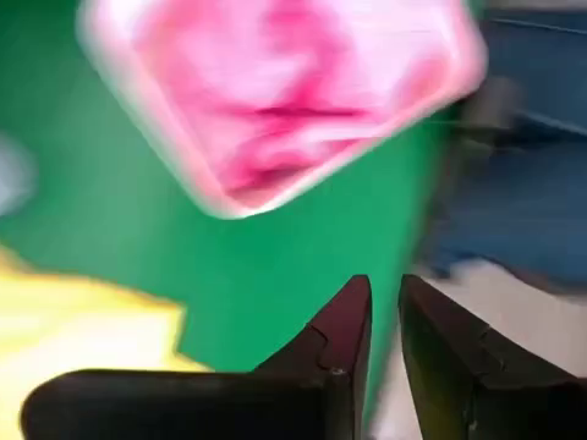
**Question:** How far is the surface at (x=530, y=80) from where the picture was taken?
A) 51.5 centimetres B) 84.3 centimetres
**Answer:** A) 51.5 centimetres

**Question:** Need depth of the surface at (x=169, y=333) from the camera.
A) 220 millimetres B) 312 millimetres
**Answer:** B) 312 millimetres

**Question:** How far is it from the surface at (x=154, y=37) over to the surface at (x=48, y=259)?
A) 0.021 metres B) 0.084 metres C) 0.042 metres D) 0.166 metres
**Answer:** D) 0.166 metres

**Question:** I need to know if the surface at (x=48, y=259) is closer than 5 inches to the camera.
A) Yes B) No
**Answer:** B) No

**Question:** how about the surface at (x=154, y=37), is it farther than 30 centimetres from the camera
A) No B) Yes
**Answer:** A) No

